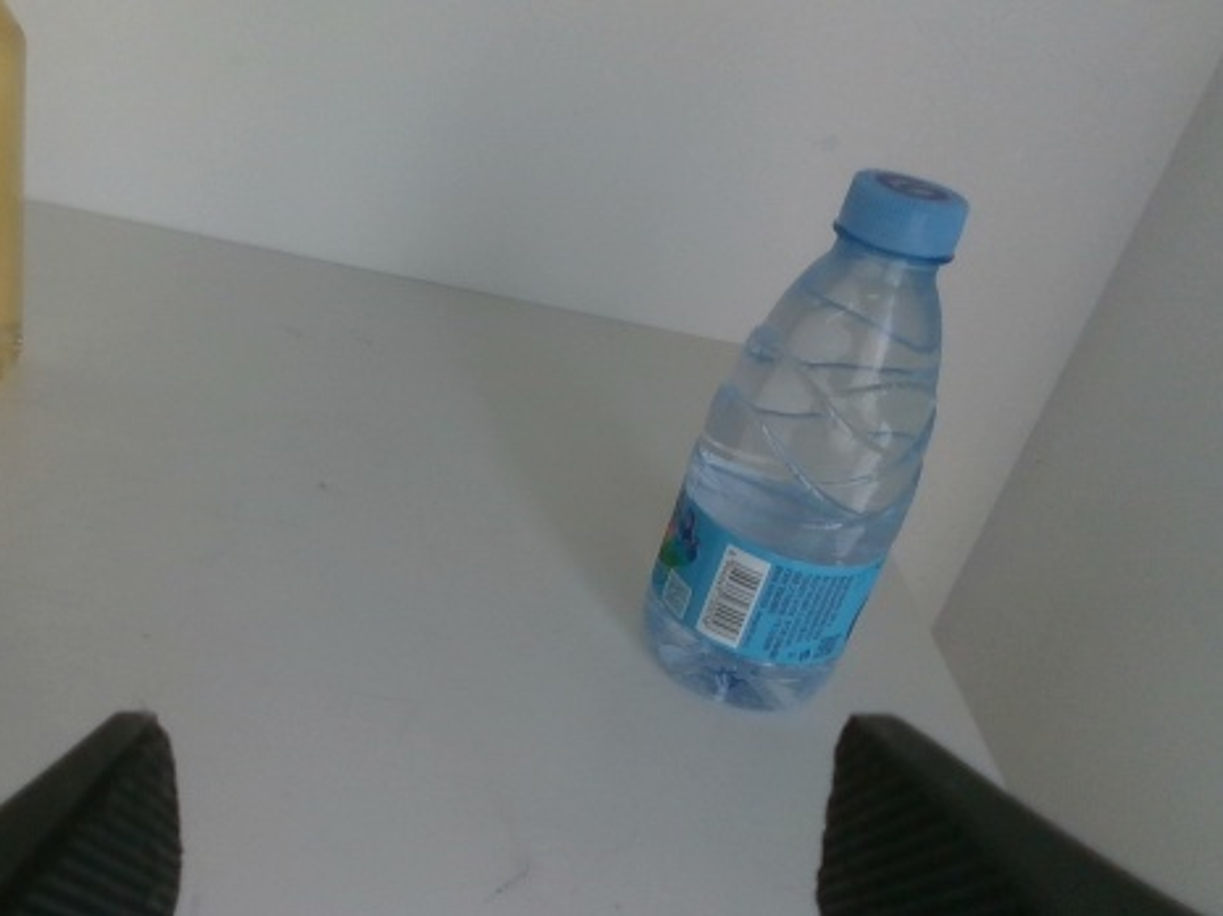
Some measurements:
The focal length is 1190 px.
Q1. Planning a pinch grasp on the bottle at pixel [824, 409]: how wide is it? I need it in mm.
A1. Around 64 millimeters, I'd say.

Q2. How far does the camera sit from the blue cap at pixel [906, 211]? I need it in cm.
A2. It's 31.4 centimeters away.

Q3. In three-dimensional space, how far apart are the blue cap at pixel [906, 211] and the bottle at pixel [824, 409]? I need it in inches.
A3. About 2.3 inches apart.

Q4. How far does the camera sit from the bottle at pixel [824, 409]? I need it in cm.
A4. Its depth is about 34.1 centimeters.

